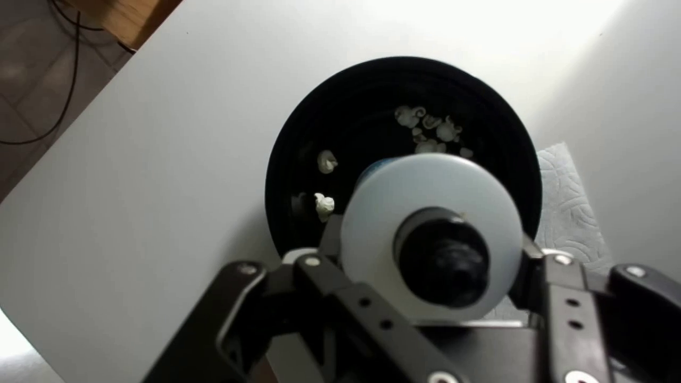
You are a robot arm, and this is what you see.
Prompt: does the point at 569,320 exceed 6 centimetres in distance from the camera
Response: yes

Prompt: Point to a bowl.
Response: 346,100

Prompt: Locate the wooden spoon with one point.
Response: not in view

